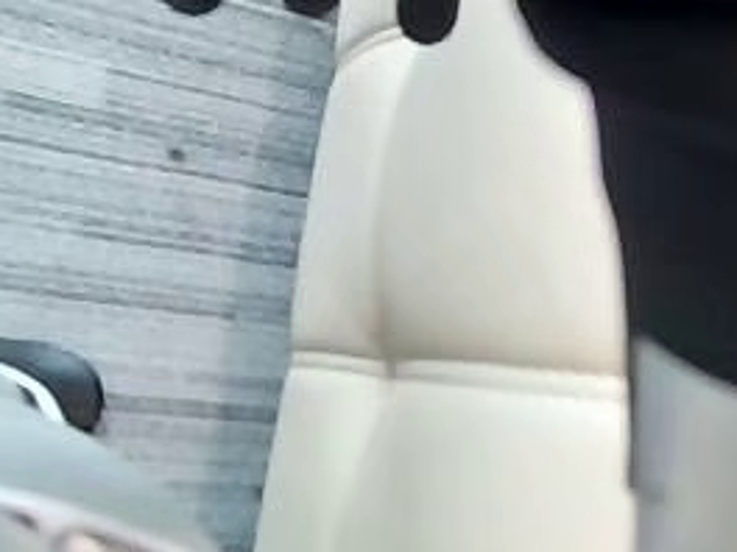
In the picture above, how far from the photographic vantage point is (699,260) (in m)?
0.052

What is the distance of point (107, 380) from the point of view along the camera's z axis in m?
0.567

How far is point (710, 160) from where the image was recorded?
46 millimetres

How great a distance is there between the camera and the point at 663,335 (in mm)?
60

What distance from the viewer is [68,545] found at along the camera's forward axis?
212 millimetres

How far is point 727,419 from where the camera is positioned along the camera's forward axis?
0.058 metres

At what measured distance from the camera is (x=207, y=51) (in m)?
0.610

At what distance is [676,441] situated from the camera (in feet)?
0.209

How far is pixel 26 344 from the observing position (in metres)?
0.547
